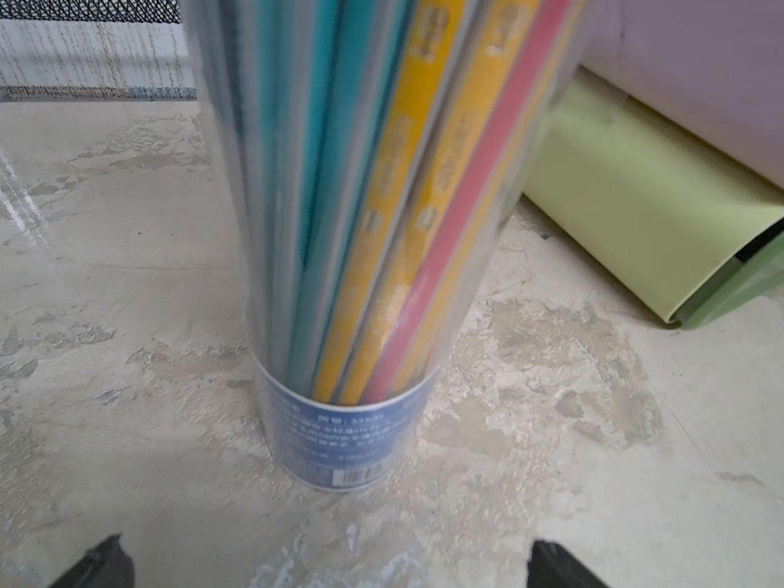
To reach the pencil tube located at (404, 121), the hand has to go right.
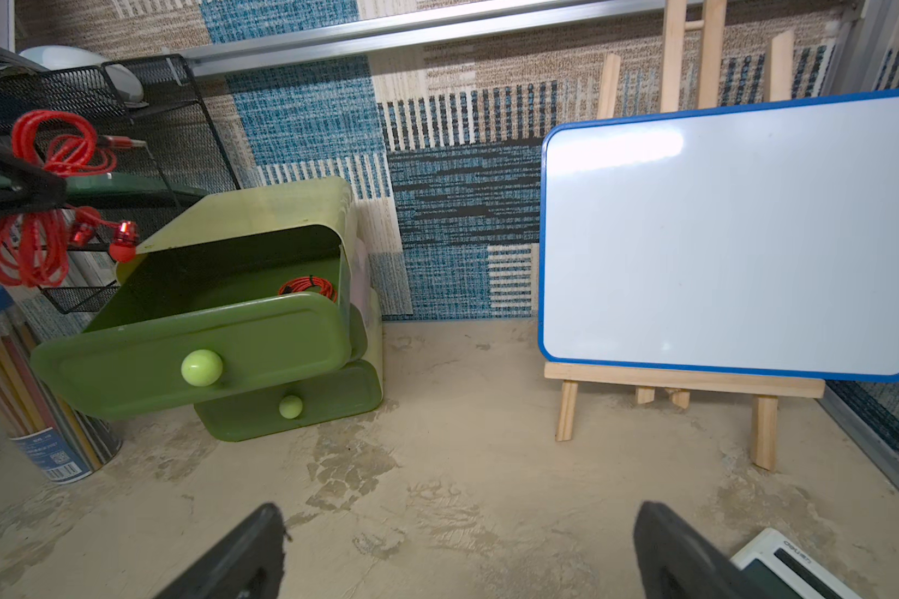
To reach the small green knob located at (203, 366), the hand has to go left.
